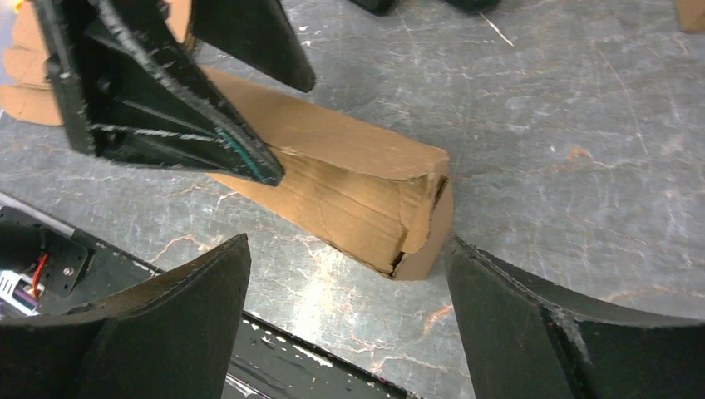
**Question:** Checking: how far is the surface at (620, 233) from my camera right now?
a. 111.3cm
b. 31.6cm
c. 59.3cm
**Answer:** b. 31.6cm

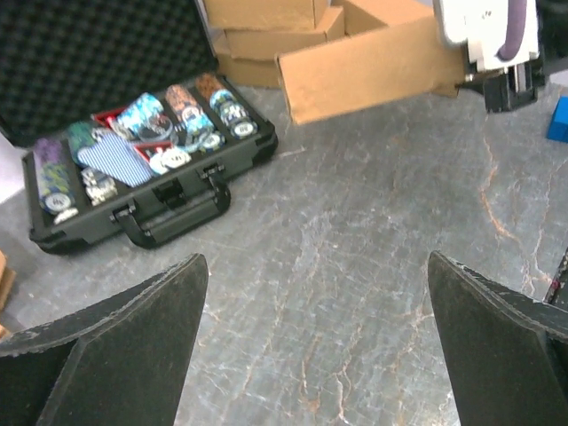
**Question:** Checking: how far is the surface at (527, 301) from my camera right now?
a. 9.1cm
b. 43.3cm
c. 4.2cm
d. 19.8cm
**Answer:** a. 9.1cm

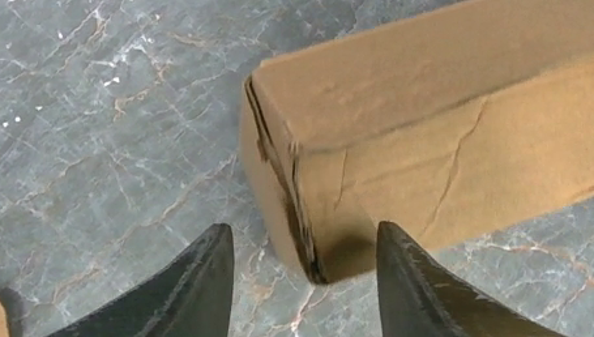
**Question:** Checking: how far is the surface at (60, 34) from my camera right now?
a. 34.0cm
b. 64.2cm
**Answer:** a. 34.0cm

